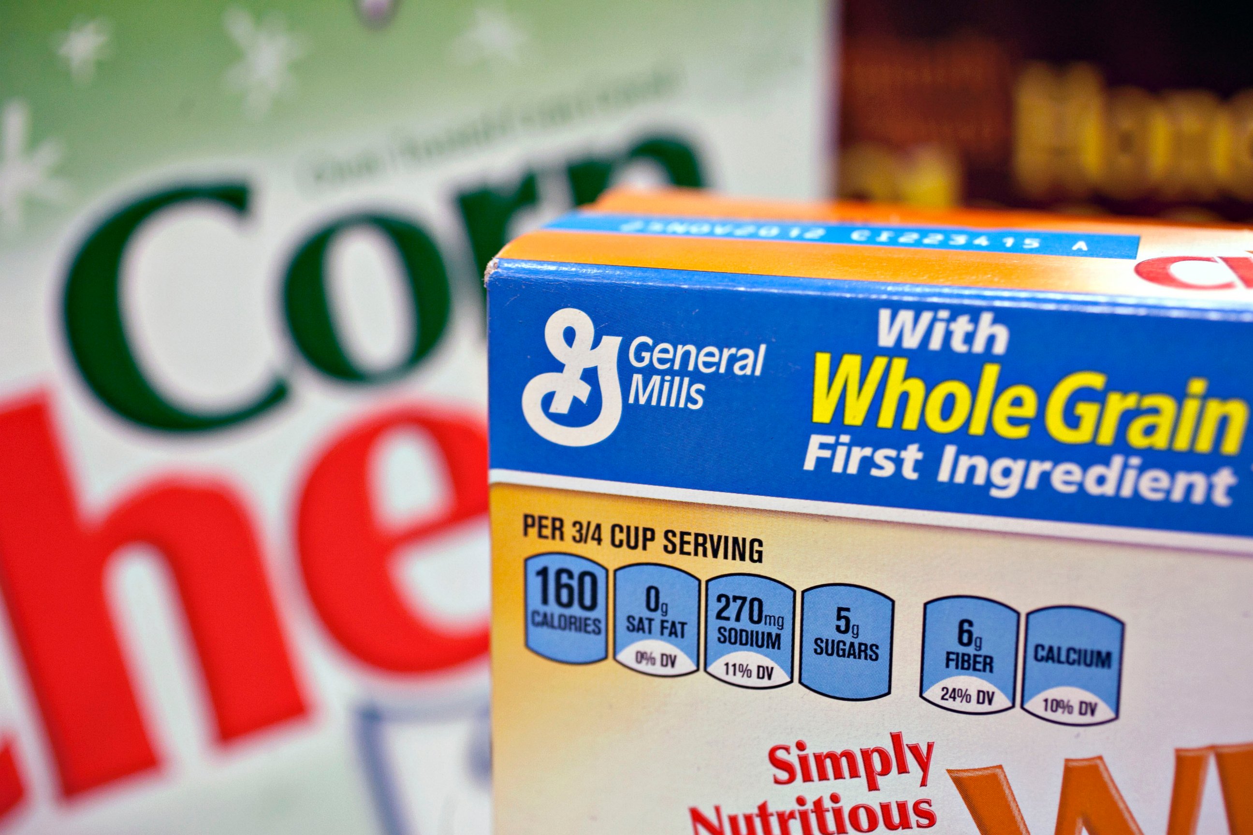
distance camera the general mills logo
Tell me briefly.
Somewhere near 23.8 cm.

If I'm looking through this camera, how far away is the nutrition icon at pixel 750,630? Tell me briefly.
Around 24.2 cm.

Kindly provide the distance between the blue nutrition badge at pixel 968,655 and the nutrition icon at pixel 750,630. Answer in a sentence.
It's about 3.1 cm.

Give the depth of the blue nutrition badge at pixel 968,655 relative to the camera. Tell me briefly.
Close to 23.5 cm.

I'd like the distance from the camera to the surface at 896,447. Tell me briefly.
Maybe 23.0 cm.

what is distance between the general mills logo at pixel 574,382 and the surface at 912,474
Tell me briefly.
Roughly 4.8 cm in a straight line.

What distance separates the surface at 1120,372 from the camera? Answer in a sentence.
I'd estimate 22.0 cm.

